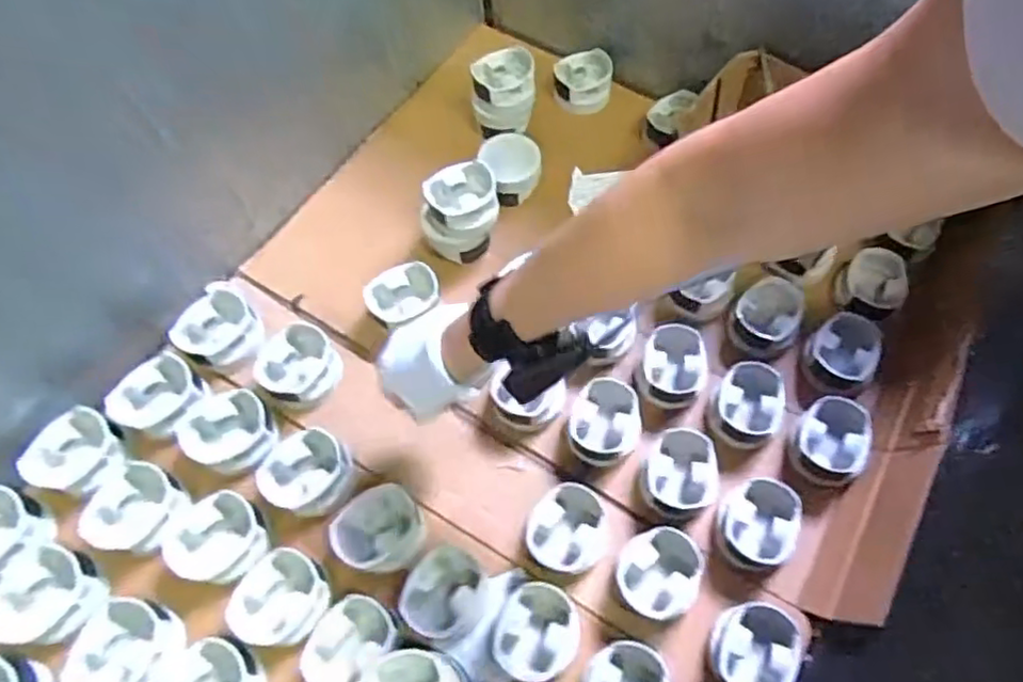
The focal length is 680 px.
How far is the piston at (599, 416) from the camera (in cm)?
70.0
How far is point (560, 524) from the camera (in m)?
0.627
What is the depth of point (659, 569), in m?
0.620
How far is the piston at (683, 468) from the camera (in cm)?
68.0
